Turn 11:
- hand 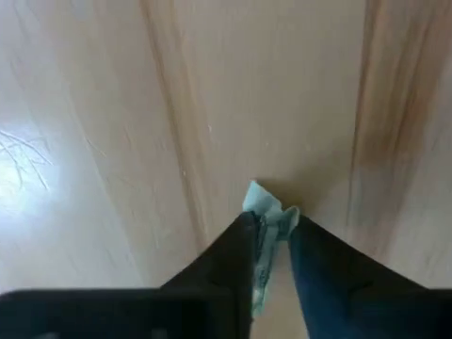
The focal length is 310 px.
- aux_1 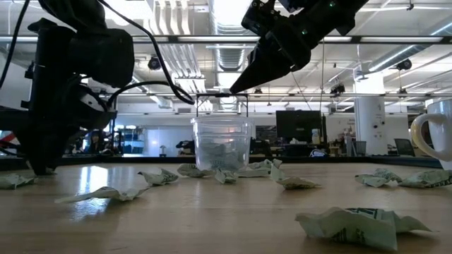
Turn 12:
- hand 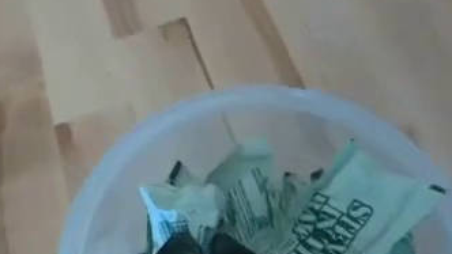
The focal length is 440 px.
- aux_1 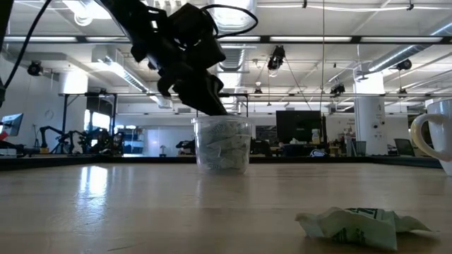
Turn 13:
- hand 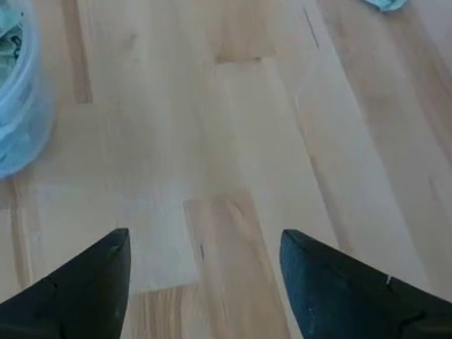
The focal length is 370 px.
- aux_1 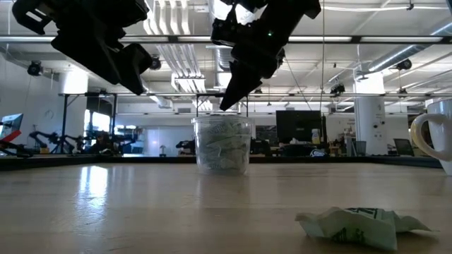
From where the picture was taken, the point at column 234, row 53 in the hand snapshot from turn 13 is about 27 cm away.
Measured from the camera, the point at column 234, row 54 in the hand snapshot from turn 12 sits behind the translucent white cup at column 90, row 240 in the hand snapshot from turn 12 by 13 cm.
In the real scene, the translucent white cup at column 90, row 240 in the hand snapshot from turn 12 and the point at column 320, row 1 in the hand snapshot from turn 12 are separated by 20 cm, point to point.
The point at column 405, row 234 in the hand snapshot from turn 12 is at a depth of 12 cm.
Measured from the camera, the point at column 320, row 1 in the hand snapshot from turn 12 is 26 cm away.
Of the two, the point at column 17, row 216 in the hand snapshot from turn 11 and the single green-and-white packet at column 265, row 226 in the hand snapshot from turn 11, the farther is the point at column 17, row 216 in the hand snapshot from turn 11.
